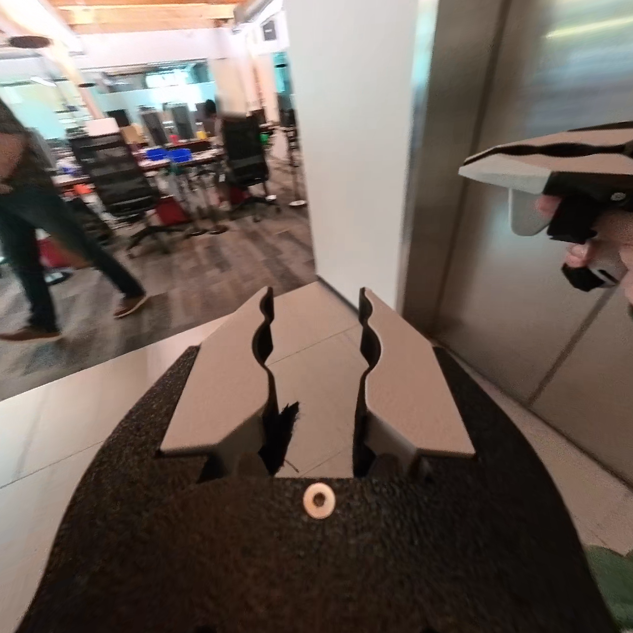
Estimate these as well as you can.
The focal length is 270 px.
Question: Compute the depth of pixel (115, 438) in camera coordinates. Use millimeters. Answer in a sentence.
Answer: The range from the camera to pixel (115, 438) is 64 mm.

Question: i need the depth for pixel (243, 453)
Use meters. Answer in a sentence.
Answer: The estimated depth of pixel (243, 453) from the camera is 0.067 m.

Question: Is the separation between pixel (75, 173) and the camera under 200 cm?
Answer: No.

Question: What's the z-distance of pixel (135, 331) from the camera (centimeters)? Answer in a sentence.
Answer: In this image, the depth of pixel (135, 331) is roughly 190.0 cm.

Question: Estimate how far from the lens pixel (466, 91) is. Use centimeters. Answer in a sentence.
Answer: Measured from the camera, pixel (466, 91) is 82.1 cm away.

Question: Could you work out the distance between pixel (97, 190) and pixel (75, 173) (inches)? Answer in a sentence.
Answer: The distance separating pixel (97, 190) and pixel (75, 173) is roughly 35.6 in.

